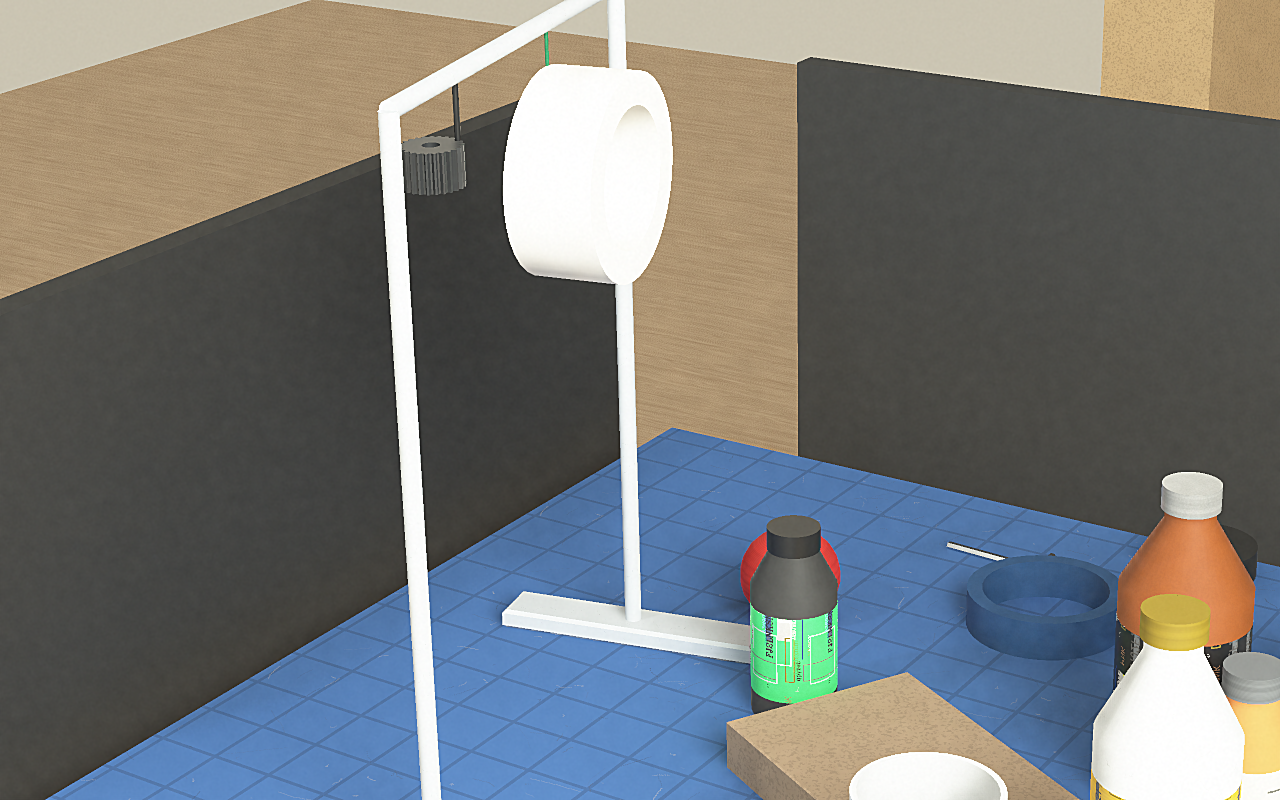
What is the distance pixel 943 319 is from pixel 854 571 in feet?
1.19

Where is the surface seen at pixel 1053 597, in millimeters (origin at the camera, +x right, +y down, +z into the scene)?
(255, 122, 1581)

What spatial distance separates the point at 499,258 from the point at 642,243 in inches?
14.76

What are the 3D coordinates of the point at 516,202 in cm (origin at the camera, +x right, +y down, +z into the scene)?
(-6.2, -10.0, 129.2)

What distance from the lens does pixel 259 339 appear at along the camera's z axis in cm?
152.3

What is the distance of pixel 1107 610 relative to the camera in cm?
150.9

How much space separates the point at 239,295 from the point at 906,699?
45.3 cm

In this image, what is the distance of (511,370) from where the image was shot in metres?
1.75

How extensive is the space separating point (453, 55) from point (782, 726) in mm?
5614

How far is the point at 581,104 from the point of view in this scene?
1287 millimetres

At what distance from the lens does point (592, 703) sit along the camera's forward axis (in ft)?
4.82

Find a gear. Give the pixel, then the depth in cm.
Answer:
(433, 165), 121.5 cm

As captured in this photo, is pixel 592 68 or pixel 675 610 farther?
pixel 675 610

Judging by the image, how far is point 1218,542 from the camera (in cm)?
128.0

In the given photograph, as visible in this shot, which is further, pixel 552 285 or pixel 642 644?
pixel 552 285

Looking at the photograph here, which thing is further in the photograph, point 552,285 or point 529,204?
point 552,285

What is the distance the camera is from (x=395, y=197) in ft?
3.84

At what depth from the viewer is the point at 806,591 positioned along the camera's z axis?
1.41 metres
